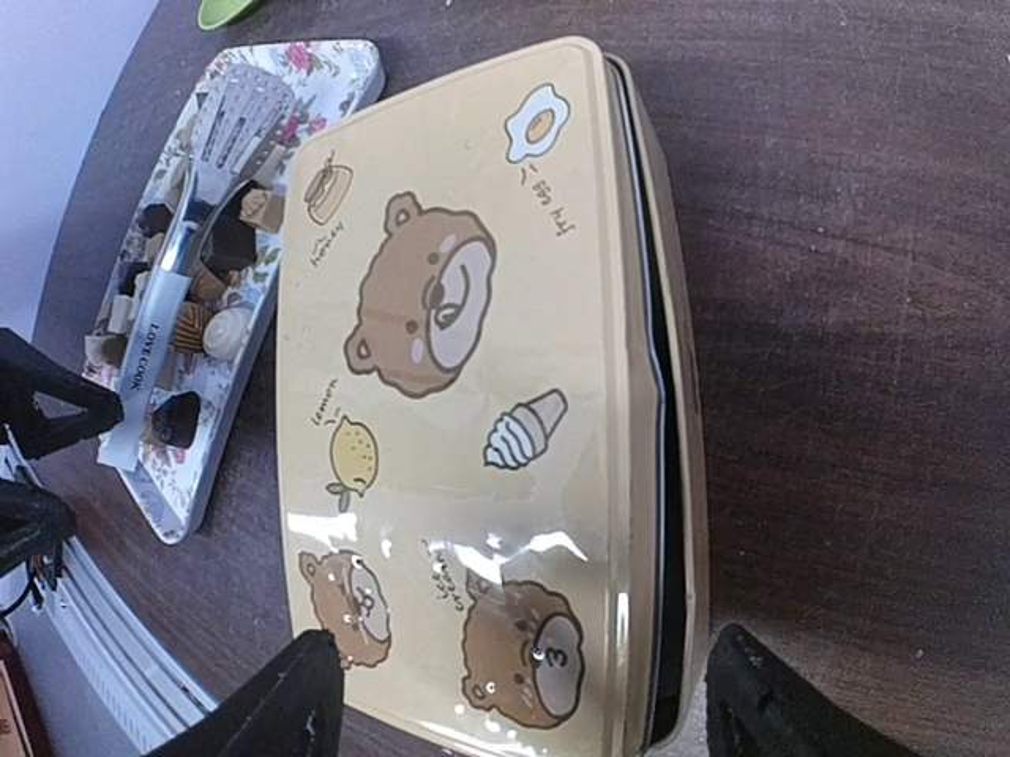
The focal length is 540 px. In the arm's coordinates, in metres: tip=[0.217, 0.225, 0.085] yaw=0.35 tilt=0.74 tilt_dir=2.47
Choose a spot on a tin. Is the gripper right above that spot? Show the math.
Tin: pixel (475, 396)
Going straight down, the gripper lands at: (557, 636)
Error right in the picture ≈ -0.018 m
Error up in the picture ≈ 0.055 m
Picture right, in the arm's axes = (cos(yaw), sin(yaw)) = (cos(0.35), sin(0.35)) = (0.939, 0.343)
Picture up, in the arm's axes = (-sin(yaw), cos(yaw)) = (-0.343, 0.939)
Move = error right × picture right + error up × picture up = -0.018 × (0.939, 0.343) + 0.055 × (-0.343, 0.939) = (-0.036, 0.045) m
Goal = tip + move = (0.217, 0.225) + (-0.036, 0.045) = (0.181, 0.270) m
Length of the move = √((-0.036)² + 0.045²) = 0.058 m
Lined up (within 0.02 m)? 0.058 ≥ 0.02, so no
